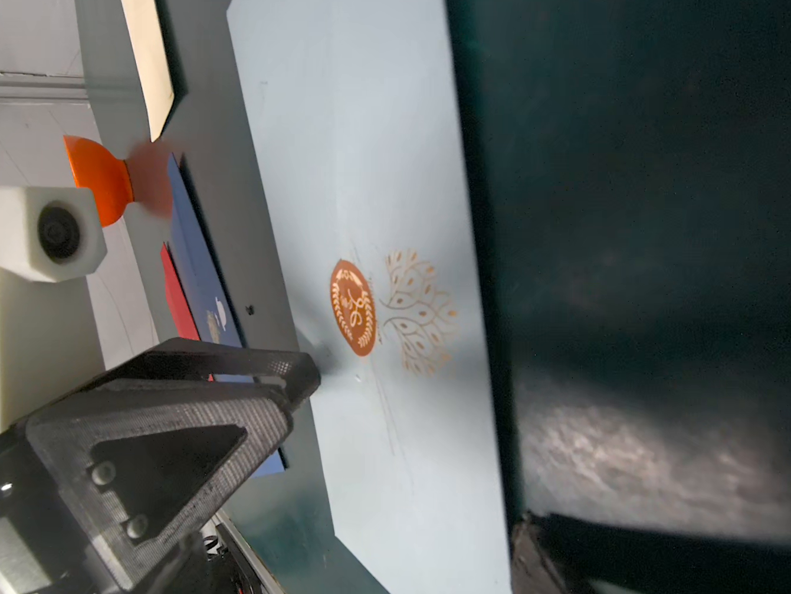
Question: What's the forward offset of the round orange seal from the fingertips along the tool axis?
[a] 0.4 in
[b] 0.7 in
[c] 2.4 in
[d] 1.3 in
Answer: c

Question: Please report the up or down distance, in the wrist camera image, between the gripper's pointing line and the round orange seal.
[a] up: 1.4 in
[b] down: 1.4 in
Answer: a

